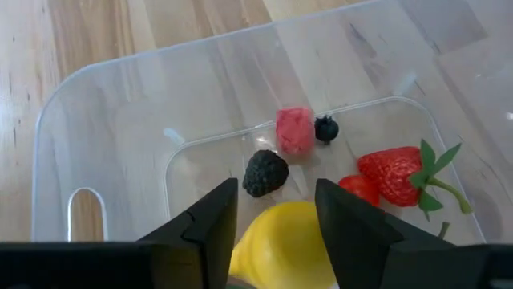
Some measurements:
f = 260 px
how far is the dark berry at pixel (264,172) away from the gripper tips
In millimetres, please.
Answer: 27
